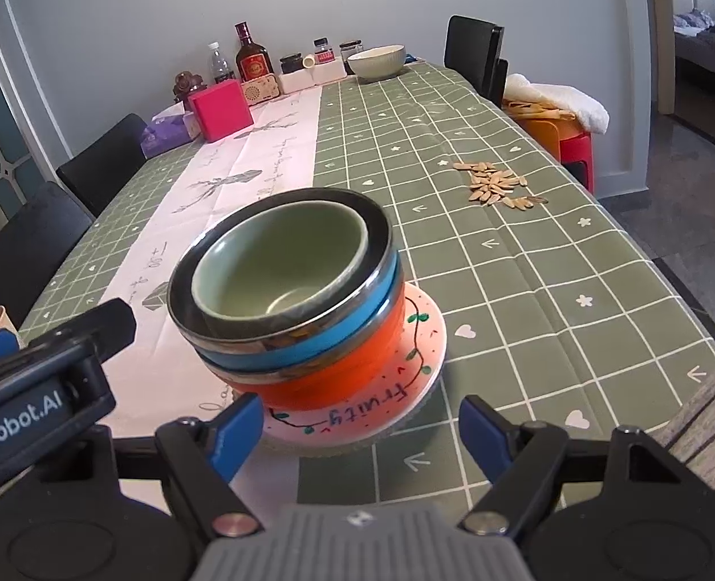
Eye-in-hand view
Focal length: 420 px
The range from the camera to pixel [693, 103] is 2227mm.
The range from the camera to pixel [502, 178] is 465mm.
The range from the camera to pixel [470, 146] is 548mm.
